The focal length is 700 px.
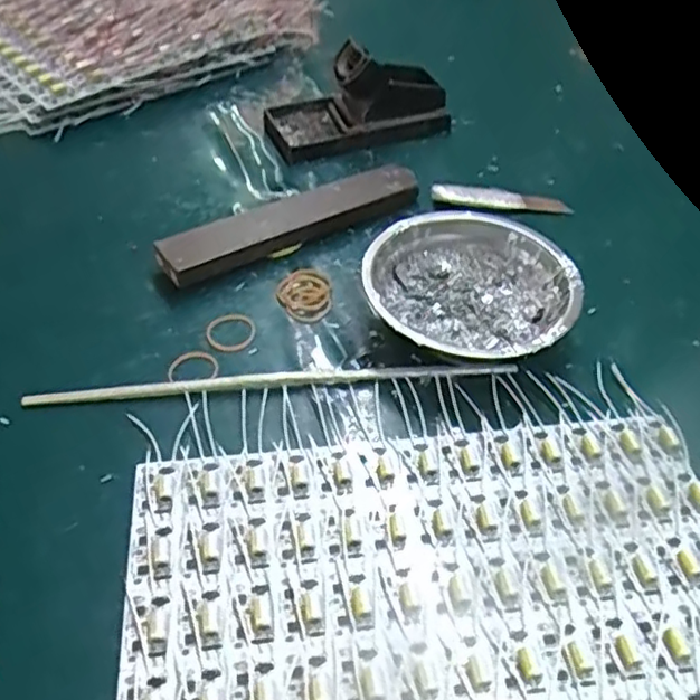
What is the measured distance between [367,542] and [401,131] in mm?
367

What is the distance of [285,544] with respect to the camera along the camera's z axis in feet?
1.107

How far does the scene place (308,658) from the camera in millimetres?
303

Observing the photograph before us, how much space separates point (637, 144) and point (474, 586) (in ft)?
1.412

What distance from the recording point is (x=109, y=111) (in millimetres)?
588

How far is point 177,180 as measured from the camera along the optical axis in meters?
0.533

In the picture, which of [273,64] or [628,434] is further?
[273,64]

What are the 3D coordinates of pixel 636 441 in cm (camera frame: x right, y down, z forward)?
(15.6, 4.9, 38.1)

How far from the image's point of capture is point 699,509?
353 mm

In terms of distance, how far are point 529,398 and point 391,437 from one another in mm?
85

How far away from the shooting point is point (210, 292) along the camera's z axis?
453 millimetres

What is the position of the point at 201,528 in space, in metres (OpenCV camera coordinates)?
(-0.072, 0.087, 0.342)

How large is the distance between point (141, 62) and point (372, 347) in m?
0.357

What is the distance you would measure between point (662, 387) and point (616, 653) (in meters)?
0.166

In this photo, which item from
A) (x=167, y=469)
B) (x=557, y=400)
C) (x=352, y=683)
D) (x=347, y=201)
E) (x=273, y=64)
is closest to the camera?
(x=352, y=683)

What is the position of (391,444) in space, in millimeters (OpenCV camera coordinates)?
(22, 51, 377)

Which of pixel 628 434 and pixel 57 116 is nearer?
pixel 628 434

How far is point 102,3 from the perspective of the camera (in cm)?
62.2

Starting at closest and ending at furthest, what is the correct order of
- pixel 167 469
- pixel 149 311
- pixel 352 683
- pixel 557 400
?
1. pixel 352 683
2. pixel 167 469
3. pixel 557 400
4. pixel 149 311

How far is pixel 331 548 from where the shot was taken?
13.24 inches

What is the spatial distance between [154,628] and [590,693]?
0.187 meters

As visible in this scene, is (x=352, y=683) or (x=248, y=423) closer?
(x=352, y=683)

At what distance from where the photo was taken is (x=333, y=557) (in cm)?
33.4
